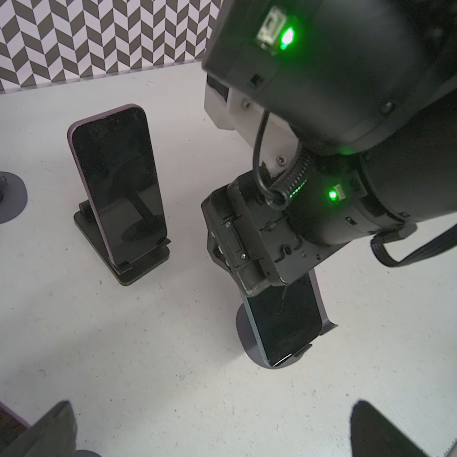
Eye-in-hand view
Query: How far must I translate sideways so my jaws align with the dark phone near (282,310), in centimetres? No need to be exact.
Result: right 7
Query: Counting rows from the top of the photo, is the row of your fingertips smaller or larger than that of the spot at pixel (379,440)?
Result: smaller
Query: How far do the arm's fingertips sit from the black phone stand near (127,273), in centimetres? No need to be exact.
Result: 27
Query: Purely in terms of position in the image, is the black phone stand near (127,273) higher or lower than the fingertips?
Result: higher
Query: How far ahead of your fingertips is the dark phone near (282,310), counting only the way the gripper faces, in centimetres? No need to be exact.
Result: 16
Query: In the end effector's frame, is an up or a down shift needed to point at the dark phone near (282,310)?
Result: down
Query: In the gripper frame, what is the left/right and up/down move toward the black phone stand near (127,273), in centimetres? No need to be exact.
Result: left 9, down 10
